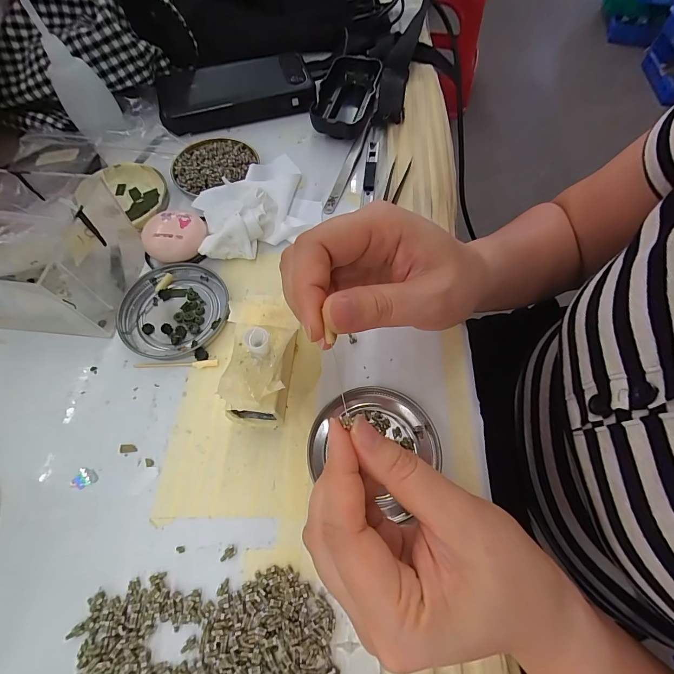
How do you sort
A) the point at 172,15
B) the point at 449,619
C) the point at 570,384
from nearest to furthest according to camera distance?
1. the point at 449,619
2. the point at 570,384
3. the point at 172,15

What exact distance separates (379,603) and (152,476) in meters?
0.159

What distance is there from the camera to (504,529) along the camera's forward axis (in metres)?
0.142

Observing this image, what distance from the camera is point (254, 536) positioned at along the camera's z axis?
0.661 ft

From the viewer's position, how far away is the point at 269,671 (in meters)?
0.172

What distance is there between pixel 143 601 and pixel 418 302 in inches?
8.35

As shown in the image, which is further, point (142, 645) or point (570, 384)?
point (570, 384)

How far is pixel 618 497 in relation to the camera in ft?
0.621

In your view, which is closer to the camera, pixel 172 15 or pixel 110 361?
pixel 110 361

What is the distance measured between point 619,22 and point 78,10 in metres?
2.587

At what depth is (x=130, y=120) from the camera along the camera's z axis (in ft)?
1.155

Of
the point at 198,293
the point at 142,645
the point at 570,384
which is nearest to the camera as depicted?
the point at 142,645

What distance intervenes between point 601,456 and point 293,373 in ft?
0.636

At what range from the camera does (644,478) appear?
0.588 ft

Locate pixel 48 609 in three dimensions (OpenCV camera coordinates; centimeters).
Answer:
(-15.5, 14.7, 18.8)

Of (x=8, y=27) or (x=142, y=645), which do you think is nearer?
(x=142, y=645)

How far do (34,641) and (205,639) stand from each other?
0.091 meters

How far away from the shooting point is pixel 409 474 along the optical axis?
0.144 m

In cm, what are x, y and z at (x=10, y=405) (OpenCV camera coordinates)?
(-22.2, 4.7, 23.7)

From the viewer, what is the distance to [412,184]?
31.2 centimetres

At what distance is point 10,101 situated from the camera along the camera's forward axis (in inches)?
13.16

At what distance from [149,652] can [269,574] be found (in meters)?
0.068

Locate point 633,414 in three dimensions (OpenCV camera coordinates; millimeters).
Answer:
(163, 43, 192)
